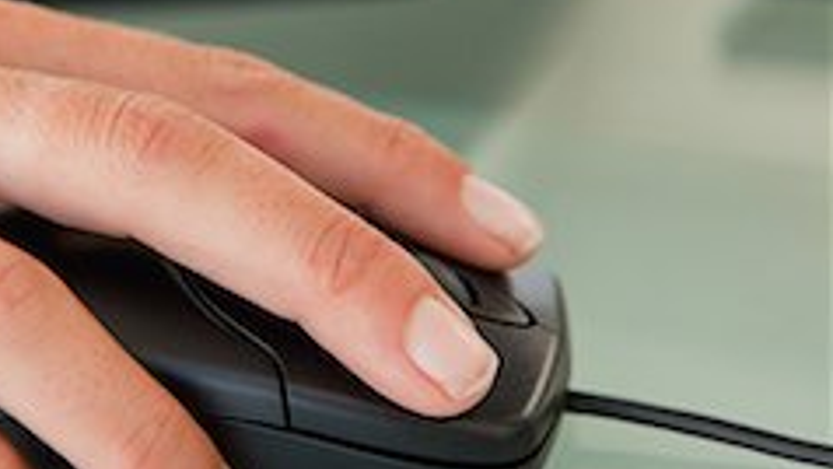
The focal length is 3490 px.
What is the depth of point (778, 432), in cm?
64.2
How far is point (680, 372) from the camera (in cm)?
66.7
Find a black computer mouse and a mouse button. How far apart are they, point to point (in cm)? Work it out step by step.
Black computer mouse: at (306, 386), depth: about 60.4 cm
Mouse button: at (414, 432), depth: about 60.4 cm
Gap across the image: about 2.0 cm
Depth gap = 60.4 - 60.4 = 0.0 cm
Total distance = sqrt(gap across the image^2 + depth gap^2) = sqrt(2.0^2 + 0.0^2) = 2.0 cm
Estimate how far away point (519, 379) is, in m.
0.616
